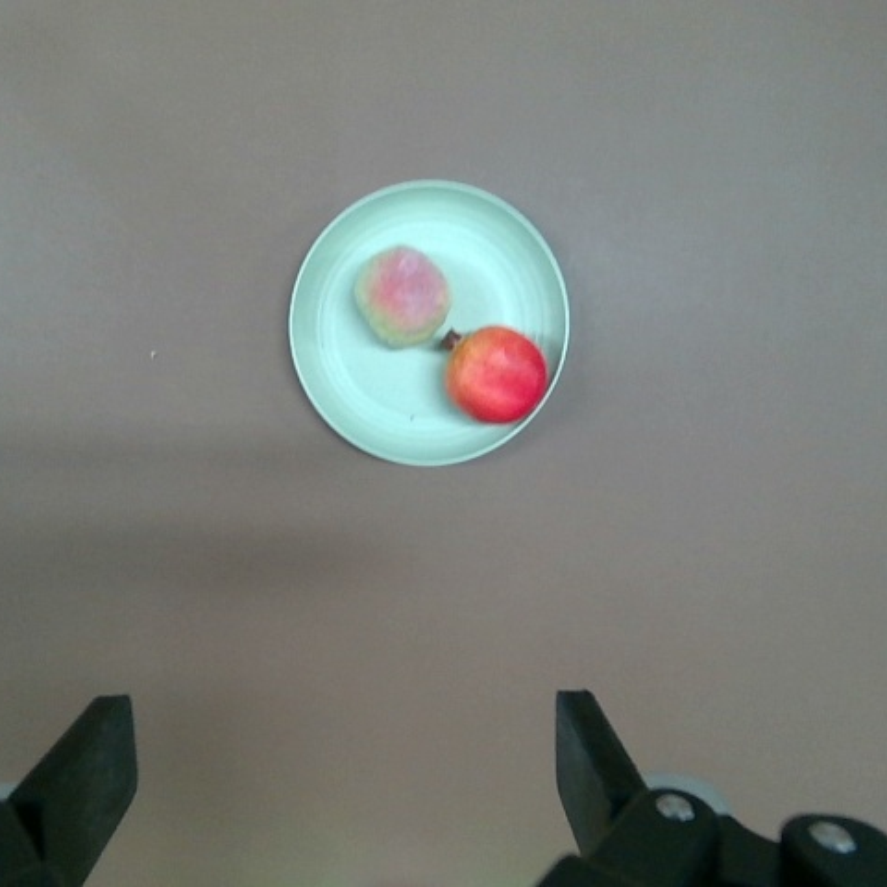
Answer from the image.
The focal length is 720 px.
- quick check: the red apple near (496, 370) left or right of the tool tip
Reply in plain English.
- Right!
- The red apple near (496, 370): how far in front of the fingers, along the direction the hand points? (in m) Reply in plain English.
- About 0.380 m along the axis.
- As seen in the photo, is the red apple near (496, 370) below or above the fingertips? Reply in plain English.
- The red apple near (496, 370) appears above the fingertips in the photo.
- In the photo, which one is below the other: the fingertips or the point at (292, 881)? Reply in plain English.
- In the photo, the point at (292, 881) is below the fingertips.
